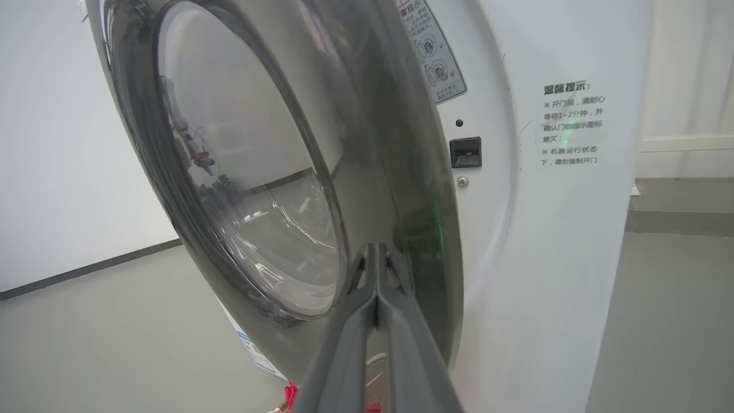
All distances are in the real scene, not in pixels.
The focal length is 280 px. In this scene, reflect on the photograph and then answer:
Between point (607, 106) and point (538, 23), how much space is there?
5.2cm

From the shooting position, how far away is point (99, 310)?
98.0cm

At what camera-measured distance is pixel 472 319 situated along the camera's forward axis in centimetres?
23.7

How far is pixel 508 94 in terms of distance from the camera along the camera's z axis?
161mm

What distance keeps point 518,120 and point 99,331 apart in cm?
125.4

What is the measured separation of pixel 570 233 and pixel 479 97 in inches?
3.83

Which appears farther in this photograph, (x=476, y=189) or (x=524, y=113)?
(x=476, y=189)

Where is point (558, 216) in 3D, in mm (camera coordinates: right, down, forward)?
(112, 7, 163)

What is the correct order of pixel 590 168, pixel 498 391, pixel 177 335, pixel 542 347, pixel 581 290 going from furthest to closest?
pixel 177 335 > pixel 498 391 > pixel 542 347 > pixel 581 290 > pixel 590 168

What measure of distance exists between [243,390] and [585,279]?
671mm

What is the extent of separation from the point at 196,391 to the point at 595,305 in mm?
758

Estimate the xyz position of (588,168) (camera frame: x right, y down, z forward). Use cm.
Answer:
(11.6, -1.8, 14.5)

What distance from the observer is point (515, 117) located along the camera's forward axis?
0.164 m

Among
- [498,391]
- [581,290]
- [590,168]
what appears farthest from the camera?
[498,391]

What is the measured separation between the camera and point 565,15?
12.5 cm

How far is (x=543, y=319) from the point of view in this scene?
196 millimetres

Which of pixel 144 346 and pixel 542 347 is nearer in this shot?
pixel 542 347

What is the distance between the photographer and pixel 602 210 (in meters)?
0.149

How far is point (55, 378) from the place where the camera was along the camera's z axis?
70.9 centimetres

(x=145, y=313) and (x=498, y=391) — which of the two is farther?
(x=145, y=313)

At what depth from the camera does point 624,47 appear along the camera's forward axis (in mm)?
118

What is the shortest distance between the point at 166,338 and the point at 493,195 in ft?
3.148

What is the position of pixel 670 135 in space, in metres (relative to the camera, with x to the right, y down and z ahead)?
(0.836, -0.187, 0.737)
